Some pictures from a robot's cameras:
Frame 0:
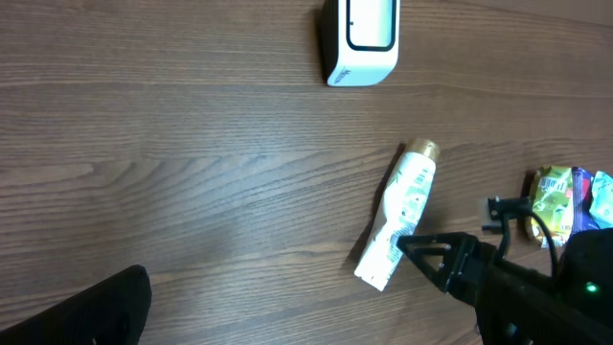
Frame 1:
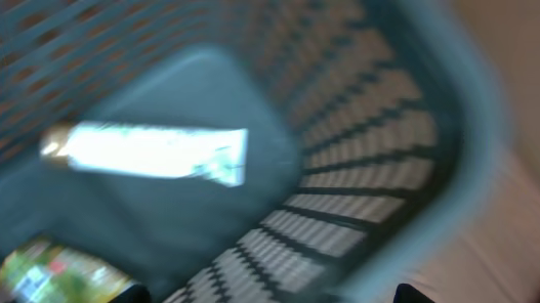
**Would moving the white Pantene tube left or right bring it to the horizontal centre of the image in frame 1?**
Right.

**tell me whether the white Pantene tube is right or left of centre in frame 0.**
Right.

